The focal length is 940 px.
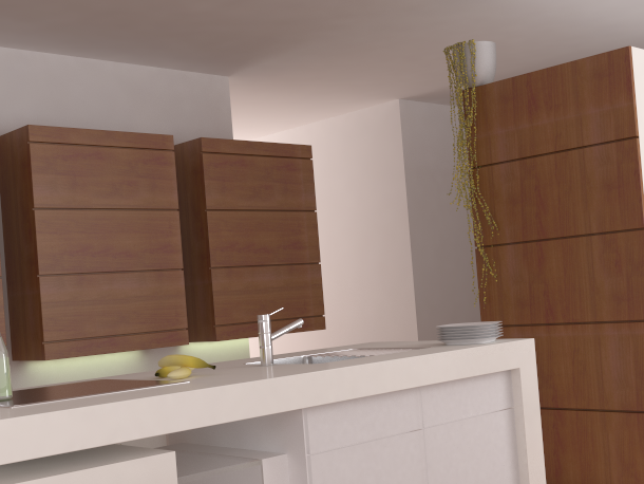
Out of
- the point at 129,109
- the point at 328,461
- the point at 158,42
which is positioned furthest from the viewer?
the point at 129,109

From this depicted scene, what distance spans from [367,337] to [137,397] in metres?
5.40

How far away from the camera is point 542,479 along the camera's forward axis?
348 centimetres

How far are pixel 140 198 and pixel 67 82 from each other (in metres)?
0.82

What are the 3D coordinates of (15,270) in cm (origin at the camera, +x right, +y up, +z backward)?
(-161, -15, -487)

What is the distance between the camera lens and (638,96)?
4194 mm

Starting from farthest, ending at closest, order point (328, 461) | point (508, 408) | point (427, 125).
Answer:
1. point (427, 125)
2. point (508, 408)
3. point (328, 461)

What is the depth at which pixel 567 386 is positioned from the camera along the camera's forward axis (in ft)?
14.5

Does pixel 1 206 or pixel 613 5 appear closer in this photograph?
pixel 1 206

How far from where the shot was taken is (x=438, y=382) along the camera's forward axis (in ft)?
10.2

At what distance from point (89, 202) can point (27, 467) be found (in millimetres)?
2783

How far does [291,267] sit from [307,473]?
3.21m

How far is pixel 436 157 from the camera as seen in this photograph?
7630 mm

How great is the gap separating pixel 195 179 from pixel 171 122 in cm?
50

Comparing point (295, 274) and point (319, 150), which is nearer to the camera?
point (295, 274)

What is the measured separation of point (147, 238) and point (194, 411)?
2.86m

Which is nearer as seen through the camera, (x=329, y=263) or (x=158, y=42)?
(x=158, y=42)

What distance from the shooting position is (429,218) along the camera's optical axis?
24.6ft

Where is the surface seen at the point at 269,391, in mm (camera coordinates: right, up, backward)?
(-146, -417, -2594)

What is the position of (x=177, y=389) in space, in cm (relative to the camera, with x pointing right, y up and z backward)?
(-38, -39, -247)

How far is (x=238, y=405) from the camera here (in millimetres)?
2510

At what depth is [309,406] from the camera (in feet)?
8.84

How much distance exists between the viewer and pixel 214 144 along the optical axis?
5563 mm
